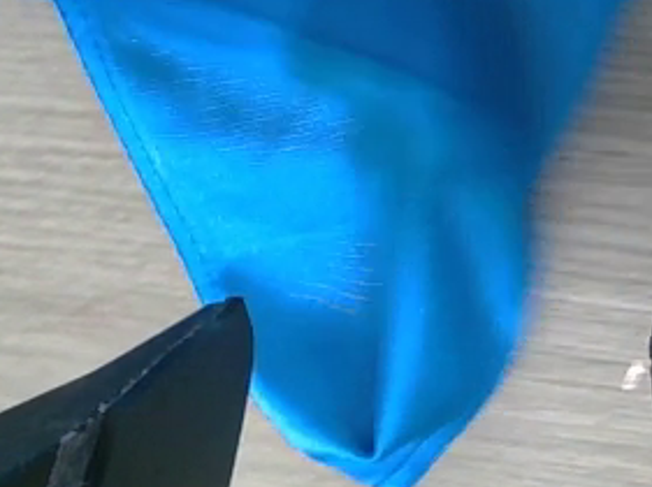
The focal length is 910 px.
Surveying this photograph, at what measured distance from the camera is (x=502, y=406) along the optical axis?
0.225 meters

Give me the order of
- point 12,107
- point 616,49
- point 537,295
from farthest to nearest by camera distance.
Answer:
point 12,107
point 537,295
point 616,49

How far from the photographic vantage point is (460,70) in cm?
19.0

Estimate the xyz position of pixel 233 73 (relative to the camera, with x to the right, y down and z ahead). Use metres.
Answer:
(-0.020, -0.038, 0.207)

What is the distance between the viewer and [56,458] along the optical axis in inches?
3.51

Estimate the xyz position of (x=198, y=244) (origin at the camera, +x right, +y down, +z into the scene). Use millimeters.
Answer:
(-30, 0, 229)

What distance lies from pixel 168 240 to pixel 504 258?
0.085 m

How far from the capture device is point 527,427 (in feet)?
0.737

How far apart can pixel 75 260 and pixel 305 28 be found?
9.3 centimetres

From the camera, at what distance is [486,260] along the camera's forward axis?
8.10 inches

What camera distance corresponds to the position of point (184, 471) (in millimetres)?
122

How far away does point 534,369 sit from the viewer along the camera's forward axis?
8.56 inches

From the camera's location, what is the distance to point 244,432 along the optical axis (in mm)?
255

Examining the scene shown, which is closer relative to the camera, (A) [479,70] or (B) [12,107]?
(A) [479,70]

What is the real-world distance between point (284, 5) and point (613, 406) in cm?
12.1

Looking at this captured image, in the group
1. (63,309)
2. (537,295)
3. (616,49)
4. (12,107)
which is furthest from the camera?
(63,309)

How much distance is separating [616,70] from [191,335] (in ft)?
0.347

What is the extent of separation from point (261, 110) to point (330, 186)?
0.023 meters

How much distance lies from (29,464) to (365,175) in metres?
0.130

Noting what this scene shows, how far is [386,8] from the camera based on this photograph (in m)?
0.190

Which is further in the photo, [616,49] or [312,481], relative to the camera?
[312,481]

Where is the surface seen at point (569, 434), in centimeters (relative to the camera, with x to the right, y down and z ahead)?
(6.1, 4.8, 22.2)

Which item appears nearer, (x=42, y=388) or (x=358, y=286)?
(x=358, y=286)
